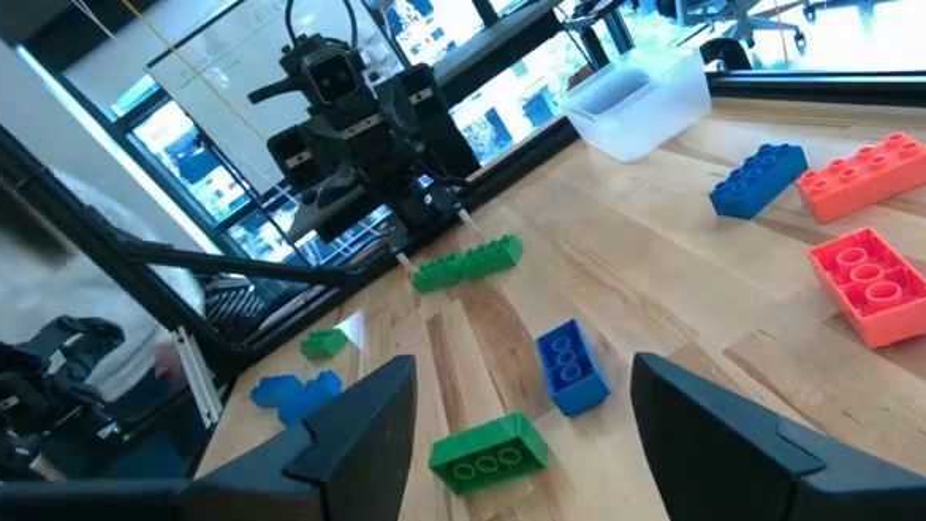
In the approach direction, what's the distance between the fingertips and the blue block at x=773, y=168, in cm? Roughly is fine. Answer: ~29 cm
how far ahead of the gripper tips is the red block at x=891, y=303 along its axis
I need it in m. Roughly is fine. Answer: ~0.12 m
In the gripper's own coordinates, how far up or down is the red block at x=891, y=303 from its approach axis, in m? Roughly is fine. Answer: Down: 0.03 m
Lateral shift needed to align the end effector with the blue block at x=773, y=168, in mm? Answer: Right: 202 mm
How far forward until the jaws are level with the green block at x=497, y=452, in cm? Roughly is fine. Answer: ~15 cm
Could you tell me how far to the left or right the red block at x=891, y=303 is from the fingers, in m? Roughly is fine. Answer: Right: 0.17 m
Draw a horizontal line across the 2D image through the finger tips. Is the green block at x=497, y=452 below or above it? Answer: Below
